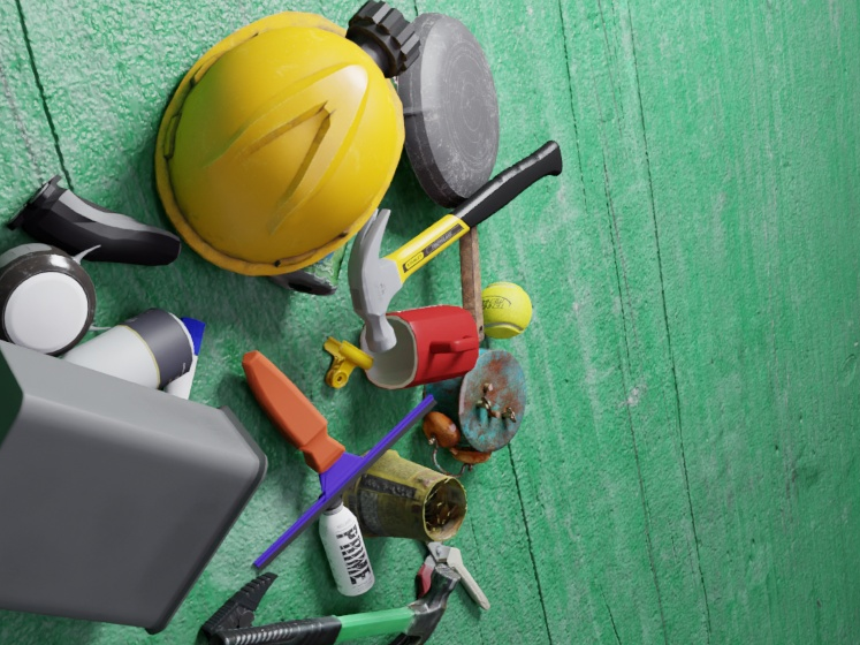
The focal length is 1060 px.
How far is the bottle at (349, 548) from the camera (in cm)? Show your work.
Edge pixels: (332, 505), (361, 595)
True span ≈ 9.9 cm
Span in the image = √((361 − 332)² + (595 − 505)²) = 95 px
Distance from the camera = focal length × true span / span in the image = 1060 × 9.9 / 95 = 110.5 cm
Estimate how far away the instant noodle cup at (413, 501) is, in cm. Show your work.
Edge pixels: (344, 495), (466, 495)
True span ≈ 12.9 cm
Span in the image = 466 − 344 = 122 px
Distance from the camera = focal length × true span / span in the image = 1060 × 12.9 / 122 = 112.1 cm
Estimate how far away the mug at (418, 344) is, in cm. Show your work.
Edge pixels: (364, 351), (478, 331)
True span ≈ 12.2 cm
Span in the image = √((478 − 364)² + (351 − 331)²) = 116 px
Distance from the camera = focal length × true span / span in the image = 1060 × 12.2 / 116 = 111.5 cm
